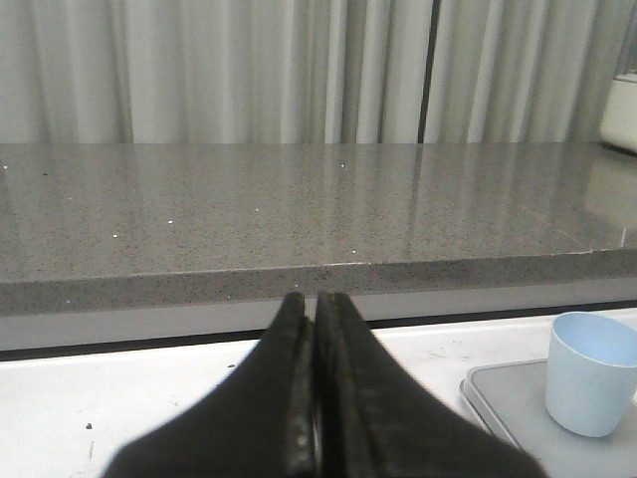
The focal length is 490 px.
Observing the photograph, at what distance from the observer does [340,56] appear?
1084 millimetres

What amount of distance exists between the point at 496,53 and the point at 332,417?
48.54 inches

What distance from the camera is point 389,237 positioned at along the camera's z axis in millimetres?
645

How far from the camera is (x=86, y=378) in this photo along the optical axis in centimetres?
51.3

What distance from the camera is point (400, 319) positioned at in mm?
625

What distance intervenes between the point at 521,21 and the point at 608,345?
96.3cm

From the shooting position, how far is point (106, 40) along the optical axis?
1.01m

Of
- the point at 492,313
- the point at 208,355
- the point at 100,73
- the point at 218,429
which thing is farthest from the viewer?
the point at 100,73

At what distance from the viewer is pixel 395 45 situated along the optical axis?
112.8cm

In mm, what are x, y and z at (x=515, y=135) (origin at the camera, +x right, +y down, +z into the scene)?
(498, -206, 1250)

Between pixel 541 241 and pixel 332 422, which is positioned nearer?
pixel 332 422

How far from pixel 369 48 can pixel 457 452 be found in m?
1.12

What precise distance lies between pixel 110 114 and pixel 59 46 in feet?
0.52

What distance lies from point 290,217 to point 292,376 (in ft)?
2.04

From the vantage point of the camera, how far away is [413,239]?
0.64m

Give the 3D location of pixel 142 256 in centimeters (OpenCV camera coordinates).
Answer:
(-20.7, 4.6, 57.4)

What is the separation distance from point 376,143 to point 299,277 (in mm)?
688

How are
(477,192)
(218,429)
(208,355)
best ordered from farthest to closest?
(477,192) → (208,355) → (218,429)

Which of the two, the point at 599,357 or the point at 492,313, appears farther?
the point at 492,313

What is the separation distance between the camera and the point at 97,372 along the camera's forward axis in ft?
1.72

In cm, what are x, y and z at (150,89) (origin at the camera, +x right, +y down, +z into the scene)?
(-35.5, -26.9, 103.5)

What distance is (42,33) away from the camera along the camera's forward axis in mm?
982

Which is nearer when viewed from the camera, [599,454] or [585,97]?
[599,454]
